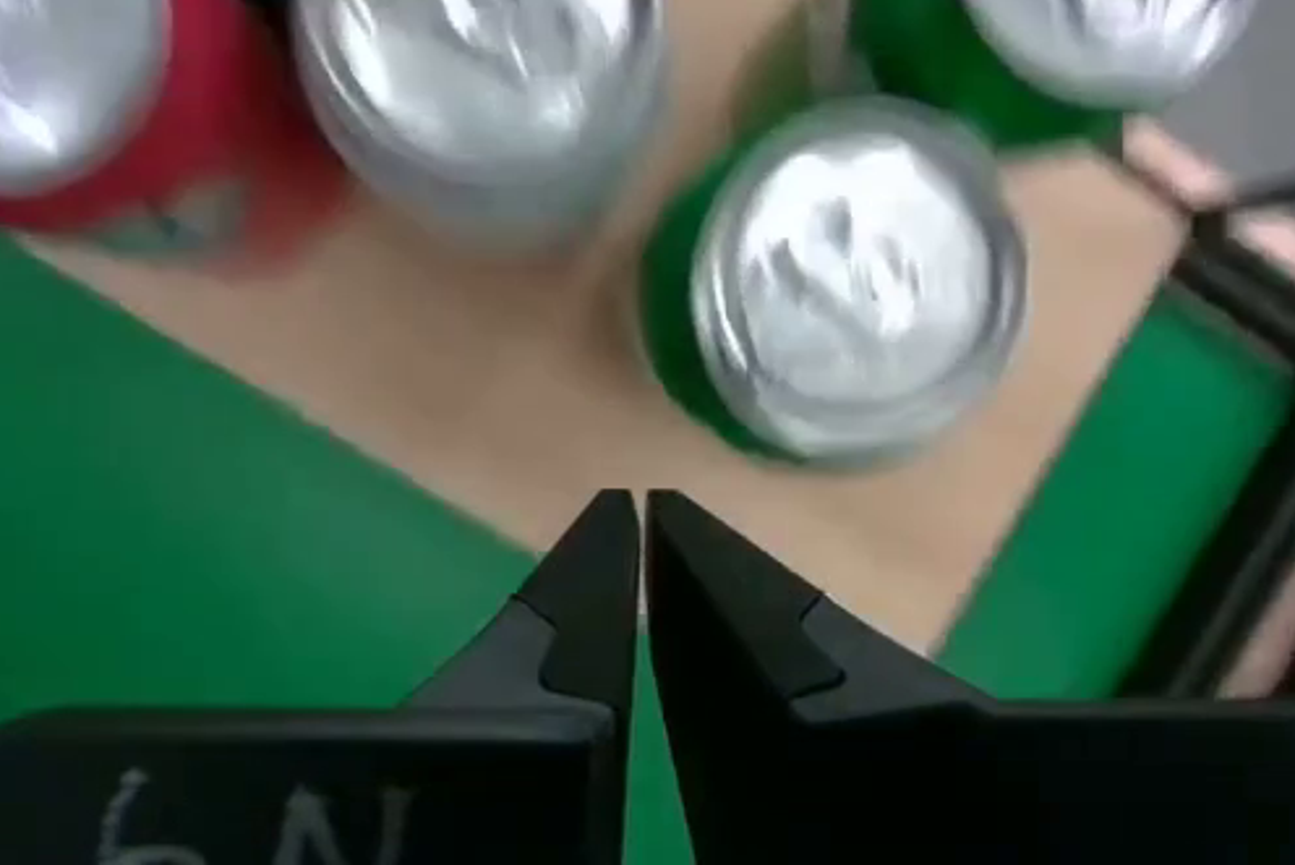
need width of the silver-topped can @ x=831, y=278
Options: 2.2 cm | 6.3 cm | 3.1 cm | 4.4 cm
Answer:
6.3 cm
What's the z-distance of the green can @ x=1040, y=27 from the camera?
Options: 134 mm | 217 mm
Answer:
134 mm
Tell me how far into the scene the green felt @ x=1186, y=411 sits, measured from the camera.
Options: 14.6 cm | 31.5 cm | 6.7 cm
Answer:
31.5 cm
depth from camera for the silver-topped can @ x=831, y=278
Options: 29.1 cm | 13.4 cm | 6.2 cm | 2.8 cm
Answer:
13.4 cm
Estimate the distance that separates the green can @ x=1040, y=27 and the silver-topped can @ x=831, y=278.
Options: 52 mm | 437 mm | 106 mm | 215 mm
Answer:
52 mm
